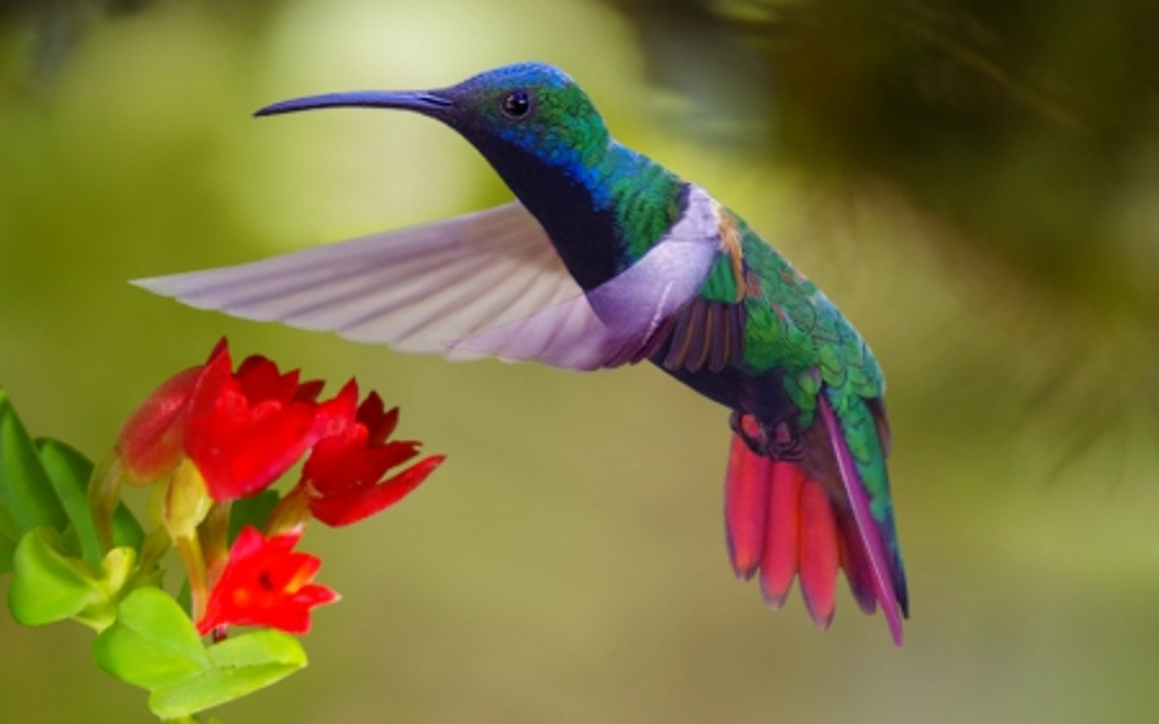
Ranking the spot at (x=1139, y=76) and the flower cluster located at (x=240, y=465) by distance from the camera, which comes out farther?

In this photo, of the spot at (x=1139, y=76) and the flower cluster located at (x=240, y=465), the more distant one is the spot at (x=1139, y=76).

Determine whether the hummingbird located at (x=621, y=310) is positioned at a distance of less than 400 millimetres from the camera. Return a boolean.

true

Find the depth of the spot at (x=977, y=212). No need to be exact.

The range from the camera to the spot at (x=977, y=212) is 229 millimetres.

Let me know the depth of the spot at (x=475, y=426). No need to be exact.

The spot at (x=475, y=426) appears at a camera distance of 227 millimetres.

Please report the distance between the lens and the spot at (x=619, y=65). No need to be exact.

From the viewpoint of this photo, the spot at (x=619, y=65) is 222 millimetres away.

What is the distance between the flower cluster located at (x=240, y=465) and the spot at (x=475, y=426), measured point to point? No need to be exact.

The distance from the flower cluster located at (x=240, y=465) to the spot at (x=475, y=426) is 53 millimetres.

